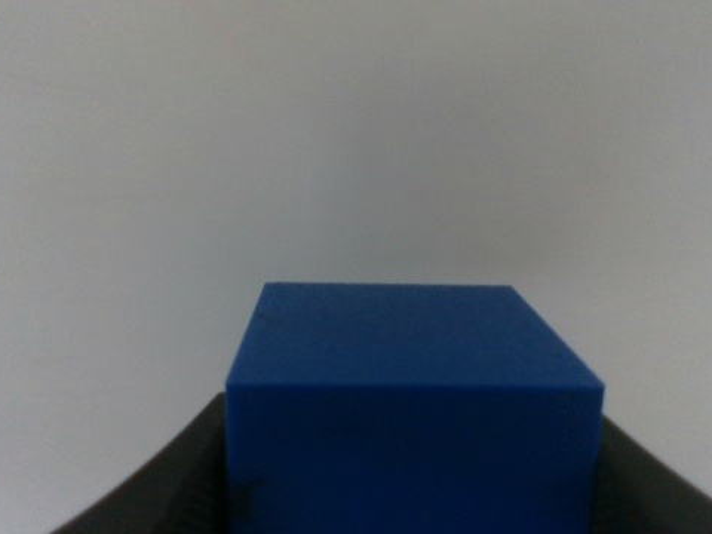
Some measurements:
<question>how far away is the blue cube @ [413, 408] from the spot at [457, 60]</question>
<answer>12.4 cm</answer>
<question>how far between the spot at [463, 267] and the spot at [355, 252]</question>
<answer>3.3 cm</answer>
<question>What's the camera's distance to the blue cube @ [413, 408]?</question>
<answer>10.2 cm</answer>
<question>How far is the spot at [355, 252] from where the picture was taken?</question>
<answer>20.3 cm</answer>
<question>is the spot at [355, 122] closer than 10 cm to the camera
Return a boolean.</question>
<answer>false</answer>
